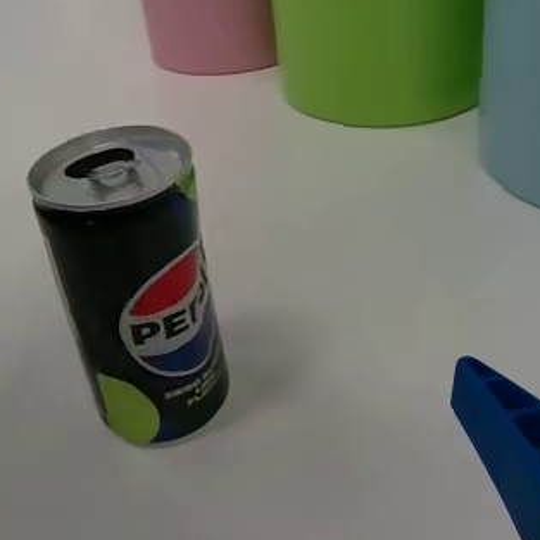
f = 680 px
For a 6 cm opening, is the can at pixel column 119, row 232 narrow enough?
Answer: Yes.
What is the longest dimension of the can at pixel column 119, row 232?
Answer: 11.1 cm.
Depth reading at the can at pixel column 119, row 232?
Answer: 19.8 cm.
